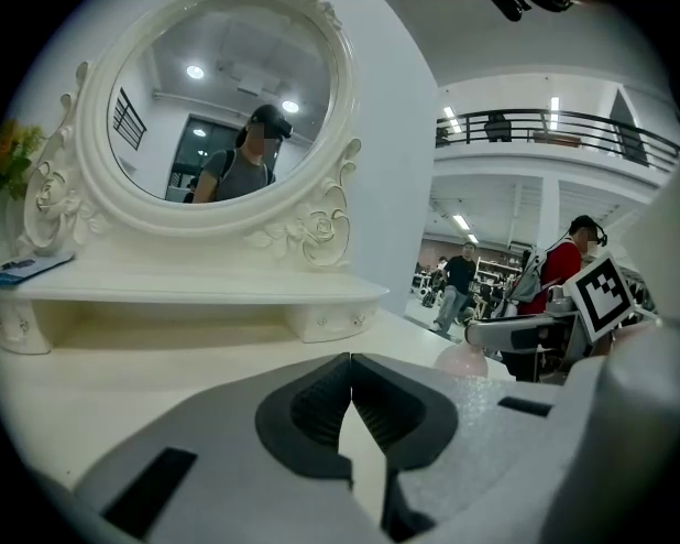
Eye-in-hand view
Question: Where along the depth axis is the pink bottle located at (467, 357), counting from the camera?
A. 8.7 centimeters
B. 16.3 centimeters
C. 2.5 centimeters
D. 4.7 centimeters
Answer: B. 16.3 centimeters

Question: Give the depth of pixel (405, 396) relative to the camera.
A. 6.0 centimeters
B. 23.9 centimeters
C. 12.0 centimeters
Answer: A. 6.0 centimeters

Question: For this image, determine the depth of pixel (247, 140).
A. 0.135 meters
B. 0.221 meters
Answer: B. 0.221 meters

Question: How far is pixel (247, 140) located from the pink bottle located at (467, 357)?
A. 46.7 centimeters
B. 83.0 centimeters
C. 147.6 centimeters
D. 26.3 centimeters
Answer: A. 46.7 centimeters

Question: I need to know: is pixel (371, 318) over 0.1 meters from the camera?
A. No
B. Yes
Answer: B. Yes

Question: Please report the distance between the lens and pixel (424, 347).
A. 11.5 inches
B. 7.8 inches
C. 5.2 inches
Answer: A. 11.5 inches

